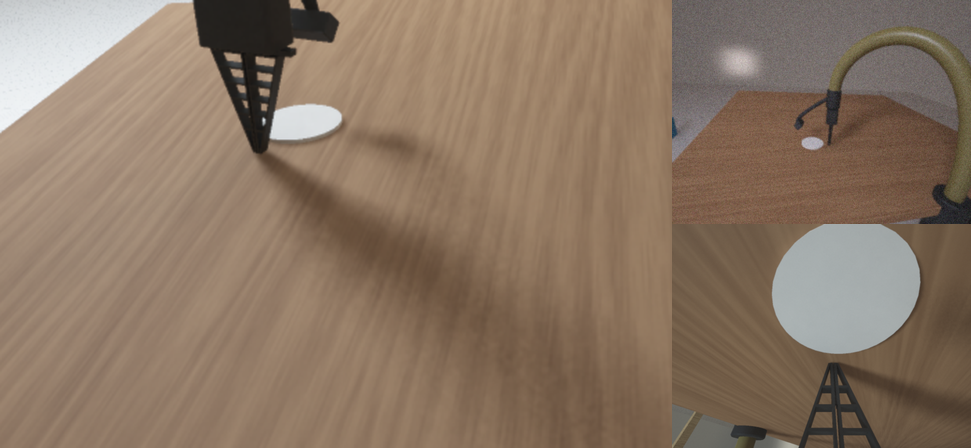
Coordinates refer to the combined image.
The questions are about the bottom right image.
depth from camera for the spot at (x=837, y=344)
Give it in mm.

102 millimetres

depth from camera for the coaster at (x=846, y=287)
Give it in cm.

7.0 centimetres

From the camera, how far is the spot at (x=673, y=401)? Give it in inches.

8.8 inches

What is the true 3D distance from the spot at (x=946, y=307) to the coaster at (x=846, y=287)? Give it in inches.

2.6 inches

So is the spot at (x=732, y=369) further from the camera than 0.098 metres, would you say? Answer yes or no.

Yes

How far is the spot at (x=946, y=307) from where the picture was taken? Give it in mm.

81 millimetres

